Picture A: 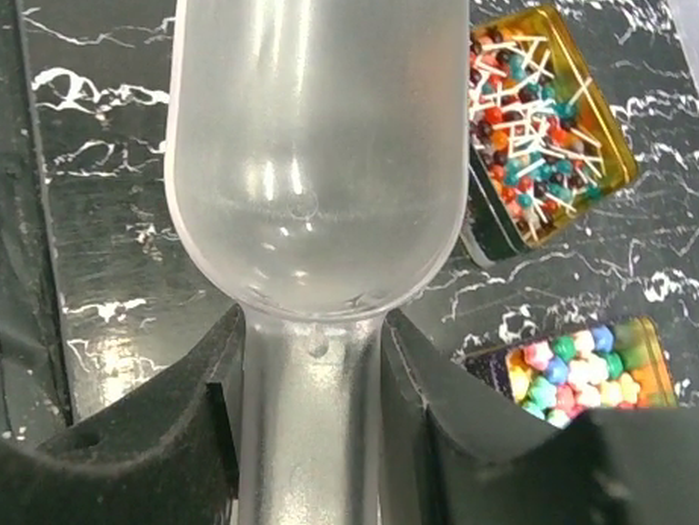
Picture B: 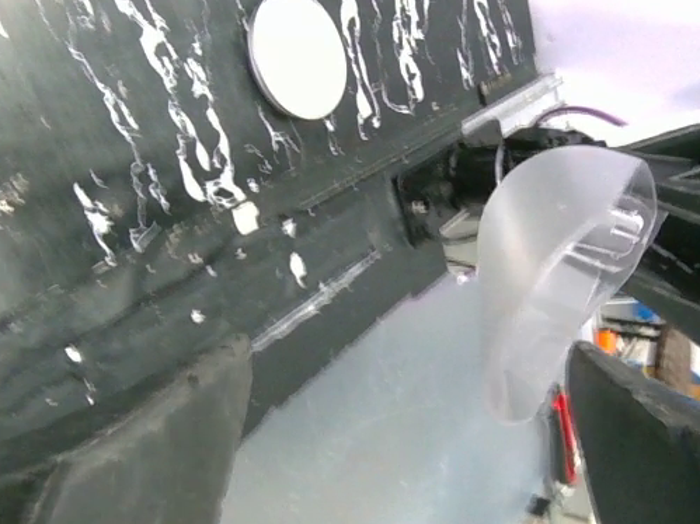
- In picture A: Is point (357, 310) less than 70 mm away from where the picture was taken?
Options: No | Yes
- No
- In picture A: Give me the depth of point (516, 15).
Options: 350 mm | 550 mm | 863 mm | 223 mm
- 550 mm
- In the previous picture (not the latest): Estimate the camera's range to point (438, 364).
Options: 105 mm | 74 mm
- 105 mm
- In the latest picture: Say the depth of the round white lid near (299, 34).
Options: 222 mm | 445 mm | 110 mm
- 445 mm
